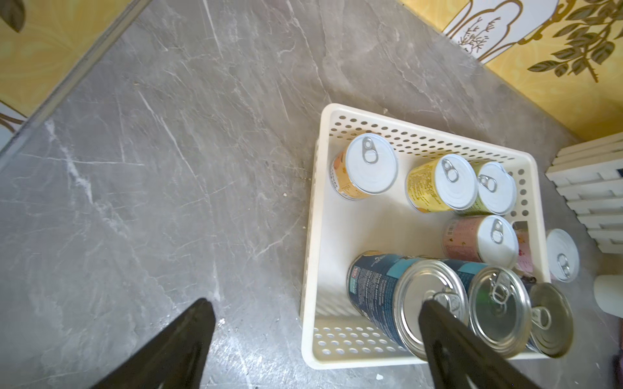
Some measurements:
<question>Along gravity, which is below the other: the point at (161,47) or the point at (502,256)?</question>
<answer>It's the point at (161,47).</answer>
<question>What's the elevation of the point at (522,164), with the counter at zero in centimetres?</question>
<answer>It's 7.2 centimetres up.</answer>
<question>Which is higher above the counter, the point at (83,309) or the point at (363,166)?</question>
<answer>It's the point at (363,166).</answer>
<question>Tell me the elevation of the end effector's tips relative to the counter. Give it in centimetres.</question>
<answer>The drop is 20.1 centimetres.</answer>
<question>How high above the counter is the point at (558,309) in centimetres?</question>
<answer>It's 10.8 centimetres up.</answer>
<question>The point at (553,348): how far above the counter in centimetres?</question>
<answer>Its height is 10.8 centimetres.</answer>
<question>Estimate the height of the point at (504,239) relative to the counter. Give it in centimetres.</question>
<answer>It's 6.2 centimetres up.</answer>
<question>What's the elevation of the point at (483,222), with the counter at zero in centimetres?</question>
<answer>Its height is 6.1 centimetres.</answer>
